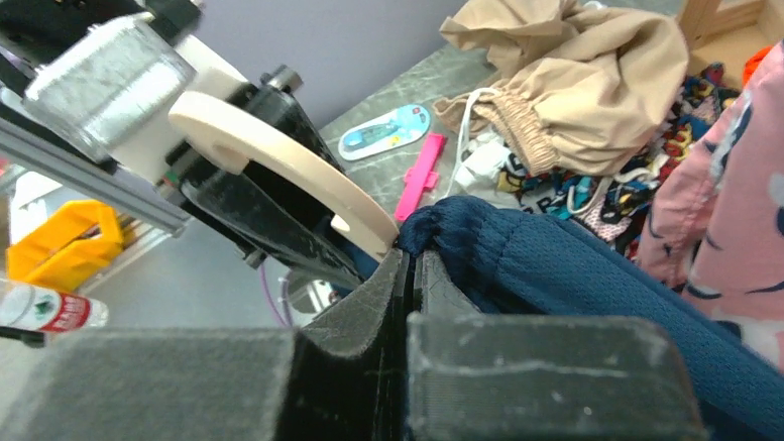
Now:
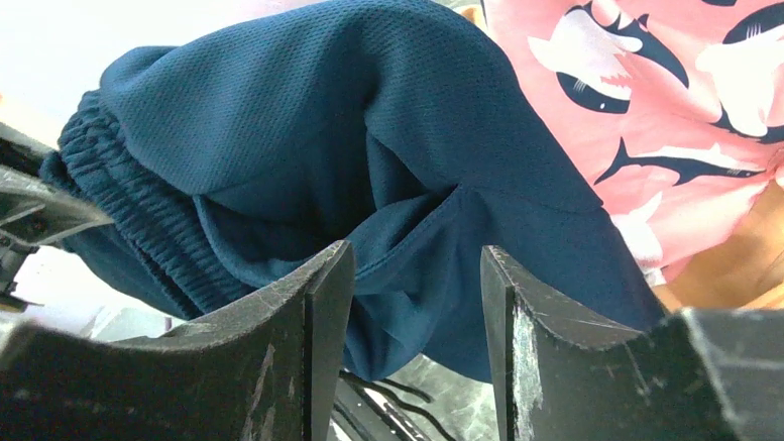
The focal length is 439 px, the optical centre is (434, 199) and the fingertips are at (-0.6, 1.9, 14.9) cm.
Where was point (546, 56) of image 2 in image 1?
[781, 191]
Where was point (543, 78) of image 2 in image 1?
[761, 208]
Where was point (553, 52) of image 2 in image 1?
out of view
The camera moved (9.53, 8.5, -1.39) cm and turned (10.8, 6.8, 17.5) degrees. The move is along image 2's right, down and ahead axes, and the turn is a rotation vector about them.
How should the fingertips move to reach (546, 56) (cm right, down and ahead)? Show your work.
Same point in image 1: (781, 191)
Lens distortion: small
Corrected for the turn = (781, 191) rotated by (-10.8, -6.8, -17.5) degrees = (697, 182)
Shift in x = 697 − 546 = 151 px
Pixels from centre = 697 − 434 = 263 px
Depth = (focal length × move right − pixels from centre × move ahead) ÷ shift = (439 × 9.53 − 263 × (-1.39)) ÷ 151 = (4183.67 − (-365.57)) ÷ 151 = 4549.24 ÷ 151 = 30.1 cm
Right of the camera = (x − centre x) × depth ÷ focal length = (546 − 434) × 30.1 ÷ 439 = 7.7 cm
Down from the camera = (y − centre y) × depth ÷ focal length = (56 − 199) × 30.1 ÷ 439 = -9.8 cm
From the fingertips = (right, down, depth) − fingertips = (7.7, -9.8, 30.1) − (-0.6, 1.9, 14.9) = (8.3, -11.7, 15.2) cm
Is that point where the fingertips would close? no
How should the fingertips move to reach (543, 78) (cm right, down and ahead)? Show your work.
Same point in image 1: (761, 208)
Lens distortion: small
Corrected for the turn = (761, 208) rotated by (-10.8, -6.8, -17.5) degrees = (688, 202)
Shift in x = 688 − 543 = 145 px
Pixels from centre = 688 − 434 = 254 px
Depth = (focal length × move right − pixels from centre × move ahead) ÷ shift = (439 × 9.53 − 254 × (-1.39)) ÷ 145 = (4183.67 − (-353.06)) ÷ 145 = 4536.73 ÷ 145 = 31.3 cm
Right of the camera = (x − centre x) × depth ÷ focal length = (543 − 434) × 31.3 ÷ 439 = 7.8 cm
Down from the camera = (y − centre y) × depth ÷ focal length = (78 − 199) × 31.3 ÷ 439 = -8.6 cm
From the fingertips = (right, down, depth) − fingertips = (7.8, -8.6, 31.3) − (-0.6, 1.9, 14.9) = (8.4, -10.5, 16.4) cm
Is that point where the fingertips would close? no
